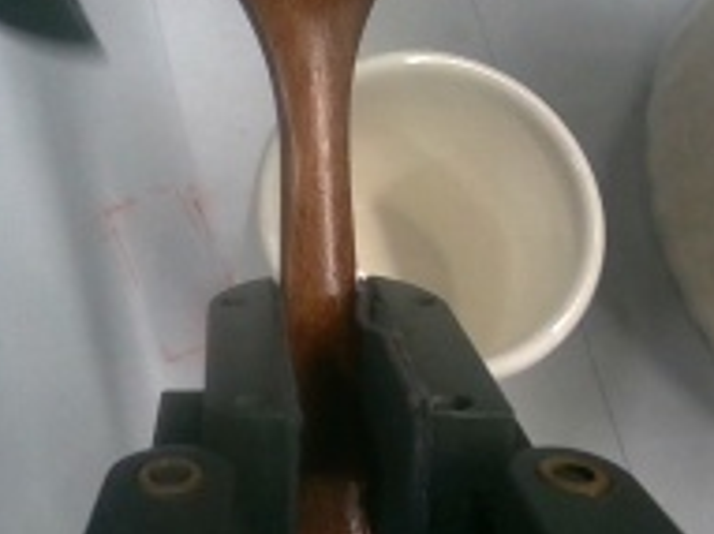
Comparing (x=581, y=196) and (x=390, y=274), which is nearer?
(x=581, y=196)

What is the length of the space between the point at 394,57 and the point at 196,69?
86mm

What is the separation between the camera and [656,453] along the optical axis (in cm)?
21.8

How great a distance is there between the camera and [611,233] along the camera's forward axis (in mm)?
235

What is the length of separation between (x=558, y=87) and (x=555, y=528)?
201 millimetres

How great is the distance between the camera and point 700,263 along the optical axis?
7.96 inches

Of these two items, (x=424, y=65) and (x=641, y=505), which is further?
(x=424, y=65)

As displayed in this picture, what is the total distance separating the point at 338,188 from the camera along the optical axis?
9.4 cm

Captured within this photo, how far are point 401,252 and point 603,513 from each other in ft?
0.492

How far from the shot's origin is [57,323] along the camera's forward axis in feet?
0.633

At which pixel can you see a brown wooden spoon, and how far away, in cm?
(308, 80), 9.4 cm

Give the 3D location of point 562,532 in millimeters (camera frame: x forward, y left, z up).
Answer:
(62, -15, -20)

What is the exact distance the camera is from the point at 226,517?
61 mm

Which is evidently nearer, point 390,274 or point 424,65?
point 424,65

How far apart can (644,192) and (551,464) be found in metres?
0.186

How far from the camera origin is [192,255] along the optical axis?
8.10 inches

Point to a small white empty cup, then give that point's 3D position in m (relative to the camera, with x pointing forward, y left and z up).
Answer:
[476,210], at (0.187, -0.026, 0.012)

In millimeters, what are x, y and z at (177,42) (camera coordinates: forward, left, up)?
(223, 50, 62)

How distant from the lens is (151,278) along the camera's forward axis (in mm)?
202
